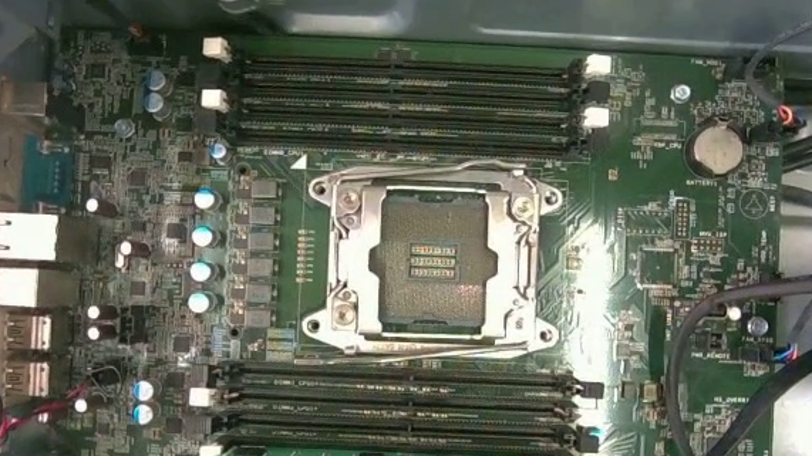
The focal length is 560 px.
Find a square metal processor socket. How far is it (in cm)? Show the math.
Pixel: (434, 246)
Edges: (331, 255), (537, 260)
Size in pixels = √((537 - 331)² + (260 - 255)²) = 206 px
True size ≈ 8.3 cm
Depth = focal length × true size / size in pixels = 560 × 8.3 / 206 = 22.6 cm
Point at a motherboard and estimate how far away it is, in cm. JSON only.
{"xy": [390, 260], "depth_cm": 22.5}
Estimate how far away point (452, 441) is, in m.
0.226
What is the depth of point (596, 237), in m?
0.229
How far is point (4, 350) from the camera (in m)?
0.210
